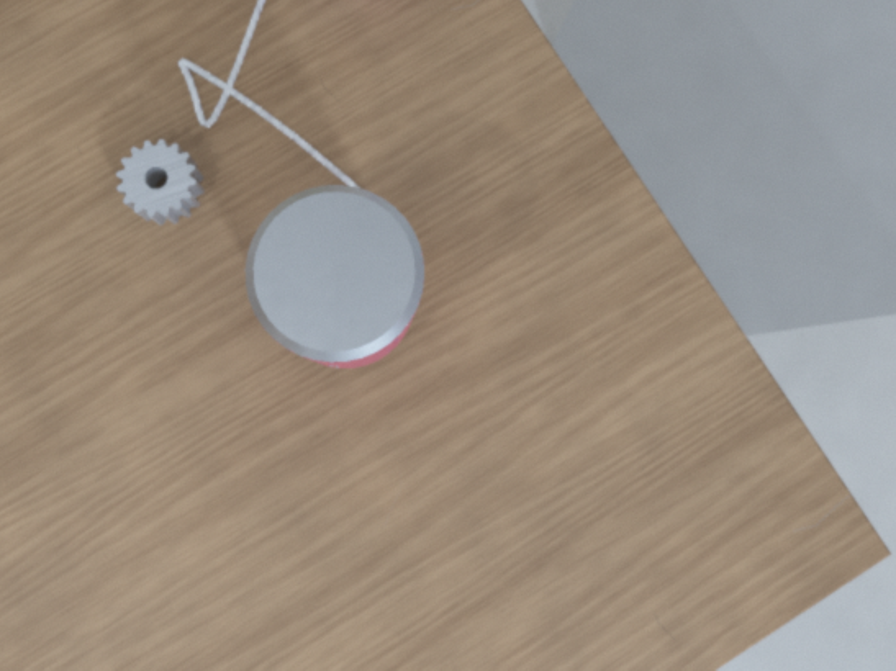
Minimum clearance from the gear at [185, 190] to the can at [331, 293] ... 5.9 centimeters
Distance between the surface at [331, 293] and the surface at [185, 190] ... 13.8 centimeters
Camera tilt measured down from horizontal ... 84 deg
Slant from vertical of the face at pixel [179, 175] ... 90 deg
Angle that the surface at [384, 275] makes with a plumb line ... 90 deg
